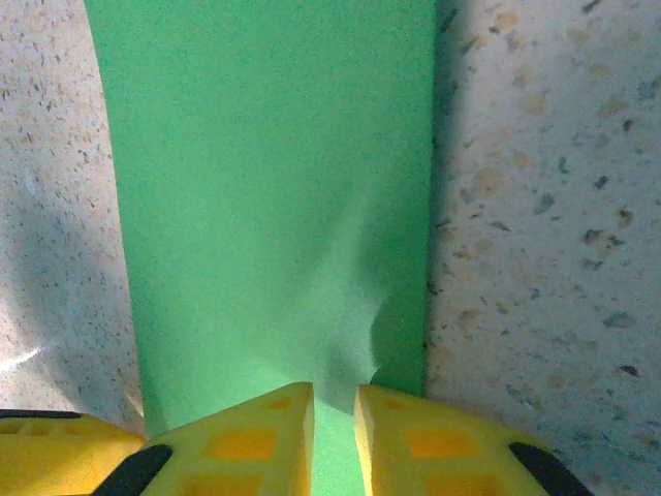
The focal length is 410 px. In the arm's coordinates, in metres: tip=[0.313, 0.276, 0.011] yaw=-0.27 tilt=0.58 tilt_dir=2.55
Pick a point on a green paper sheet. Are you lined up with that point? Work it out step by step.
Green paper sheet: at (272, 121)
Going straight down, the gripper lands at: (339, 400)
Offset right in the picture ≈ -0.014 m
Offset up in the picture ≈ 0.062 m
Picture right, in the arm's axes = (cos(yaw), sin(yaw)) = (cos(-0.27), sin(-0.27)) = (0.964, -0.267)
Picture up, in the arm's axes = (-sin(yaw), cos(yaw)) = (0.267, 0.964)
Move = offset right × picture right + offset up × picture up = -0.014 × (0.964, -0.267) + 0.062 × (0.267, 0.964) = (0.003, 0.064) m
Target = tip + move = (0.313, 0.276) + (0.003, 0.064) = (0.316, 0.340) m
Distance to move = √(0.003² + 0.064²) = 0.064 m
Lined up (within 0.02 m)? 0.064 ≥ 0.02, so no
